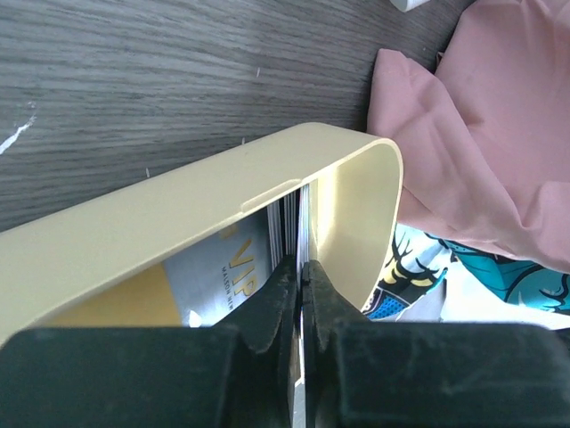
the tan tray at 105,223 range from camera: 10 centimetres.
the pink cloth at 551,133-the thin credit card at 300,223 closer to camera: The thin credit card.
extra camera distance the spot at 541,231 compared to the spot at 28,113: 5 centimetres.
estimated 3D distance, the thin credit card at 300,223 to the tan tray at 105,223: 7 centimetres.
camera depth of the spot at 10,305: 7 centimetres.
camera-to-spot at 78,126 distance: 11 centimetres.
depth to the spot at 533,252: 15 centimetres.
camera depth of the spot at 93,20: 10 centimetres.
